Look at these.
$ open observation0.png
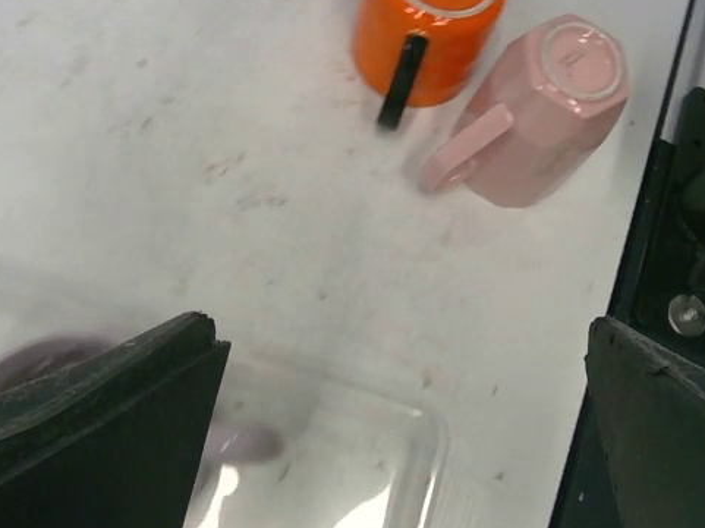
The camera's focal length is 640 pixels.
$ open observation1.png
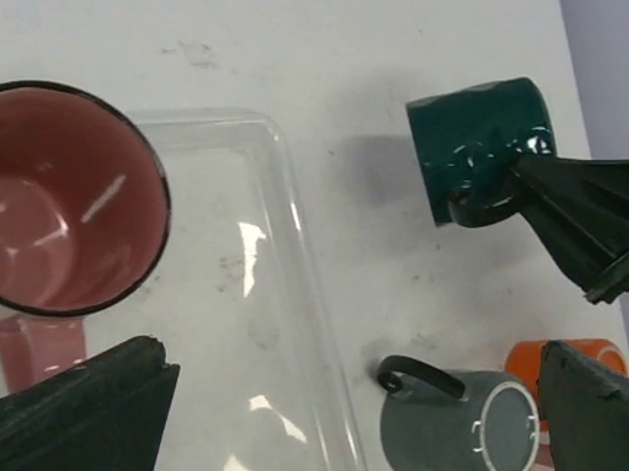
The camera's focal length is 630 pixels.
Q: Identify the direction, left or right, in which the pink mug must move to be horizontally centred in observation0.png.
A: left
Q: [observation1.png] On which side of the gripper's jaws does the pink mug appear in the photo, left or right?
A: left
